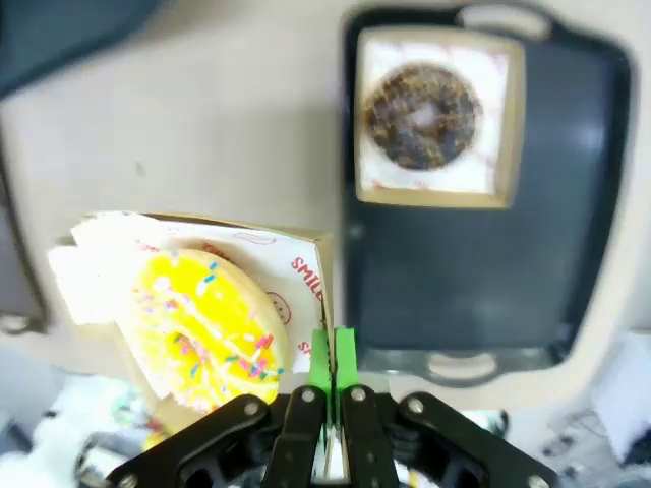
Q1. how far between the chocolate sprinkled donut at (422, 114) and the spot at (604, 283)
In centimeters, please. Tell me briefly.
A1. About 31 centimeters.

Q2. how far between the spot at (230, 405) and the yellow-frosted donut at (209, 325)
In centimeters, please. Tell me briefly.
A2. About 6 centimeters.

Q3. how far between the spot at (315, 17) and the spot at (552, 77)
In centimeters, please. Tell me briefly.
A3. About 22 centimeters.

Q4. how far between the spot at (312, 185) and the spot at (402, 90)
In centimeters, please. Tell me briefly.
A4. About 13 centimeters.

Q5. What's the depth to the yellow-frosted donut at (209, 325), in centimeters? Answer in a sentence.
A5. I'd estimate 15 centimeters.

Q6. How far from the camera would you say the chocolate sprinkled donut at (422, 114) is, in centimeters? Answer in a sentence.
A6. I'd say 27 centimeters.

